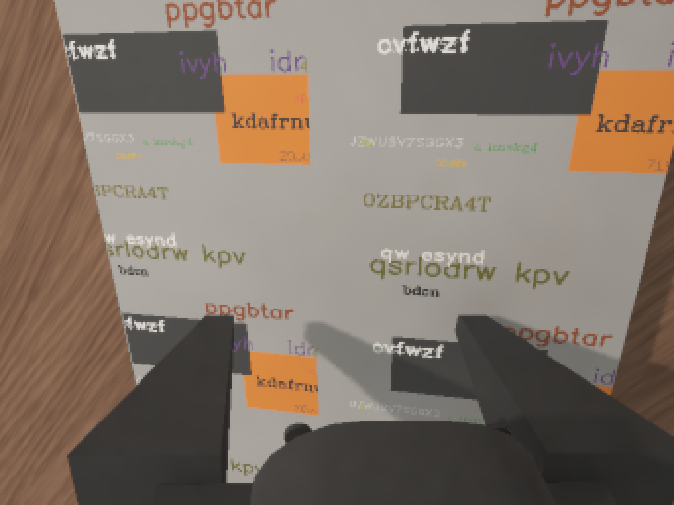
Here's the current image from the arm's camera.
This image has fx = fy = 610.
The book at pixel (378,112) is at a depth of 15.5cm.
The spot at pixel (276,124) has a depth from the camera of 15.9cm.
Compared with the spot at pixel (596,150), the spot at pixel (146,299) is farther from the lens by 4.1cm.
The distance from the camera to the spot at pixel (197,124) is 16.2cm.
Measured in 3D, the distance from the spot at pixel (52,120) to the book at pixel (378,112) is 10.1cm.
